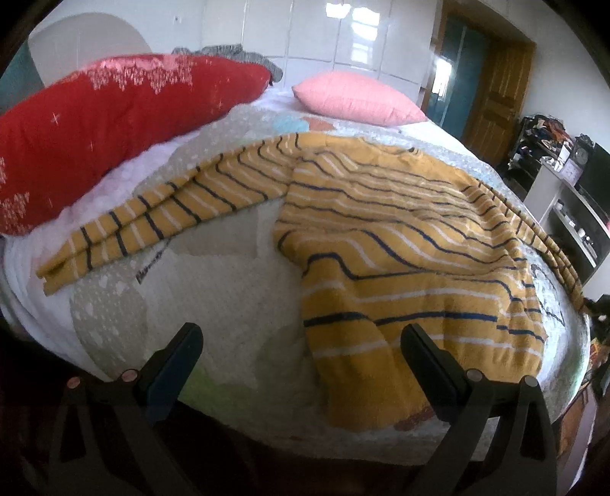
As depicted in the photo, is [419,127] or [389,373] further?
[419,127]

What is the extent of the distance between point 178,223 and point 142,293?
0.263 ft

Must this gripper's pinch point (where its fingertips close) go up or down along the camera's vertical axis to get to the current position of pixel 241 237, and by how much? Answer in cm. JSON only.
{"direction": "up", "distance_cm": 5.1}

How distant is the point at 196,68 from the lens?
34.1cm

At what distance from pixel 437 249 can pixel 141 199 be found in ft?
1.05

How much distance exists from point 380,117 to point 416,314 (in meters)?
0.61

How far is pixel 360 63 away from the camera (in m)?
1.43

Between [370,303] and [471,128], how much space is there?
327.3 cm

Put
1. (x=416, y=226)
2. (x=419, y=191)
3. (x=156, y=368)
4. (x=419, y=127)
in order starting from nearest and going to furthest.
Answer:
(x=156, y=368), (x=416, y=226), (x=419, y=191), (x=419, y=127)

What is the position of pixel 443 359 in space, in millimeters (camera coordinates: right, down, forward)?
(54, 39, 71)

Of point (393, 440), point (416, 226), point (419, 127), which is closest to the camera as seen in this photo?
point (393, 440)

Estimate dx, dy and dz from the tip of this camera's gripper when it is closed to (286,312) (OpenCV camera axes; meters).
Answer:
(-0.011, 0.005, 0.031)

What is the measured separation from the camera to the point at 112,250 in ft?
0.54

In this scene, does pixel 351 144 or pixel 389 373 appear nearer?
pixel 389 373

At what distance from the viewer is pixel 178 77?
0.30m

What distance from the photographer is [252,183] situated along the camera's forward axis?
0.27 metres

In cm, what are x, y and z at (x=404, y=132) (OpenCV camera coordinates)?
(30.3, -36.3, 58.0)

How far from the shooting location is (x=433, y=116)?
7.511 feet

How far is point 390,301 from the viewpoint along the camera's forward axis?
155 mm

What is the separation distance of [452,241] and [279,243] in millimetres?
197

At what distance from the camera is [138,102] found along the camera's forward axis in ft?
0.86

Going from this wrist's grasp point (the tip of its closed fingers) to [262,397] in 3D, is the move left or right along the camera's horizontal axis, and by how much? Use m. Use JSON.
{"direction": "left", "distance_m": 0.024}

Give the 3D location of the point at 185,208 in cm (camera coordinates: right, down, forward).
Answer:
(-12.2, -4.9, 22.0)

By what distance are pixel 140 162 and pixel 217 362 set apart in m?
0.38

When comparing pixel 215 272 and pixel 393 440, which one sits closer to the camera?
pixel 393 440

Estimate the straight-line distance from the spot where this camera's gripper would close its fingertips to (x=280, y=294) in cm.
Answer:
4.3

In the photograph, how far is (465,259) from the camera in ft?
0.69
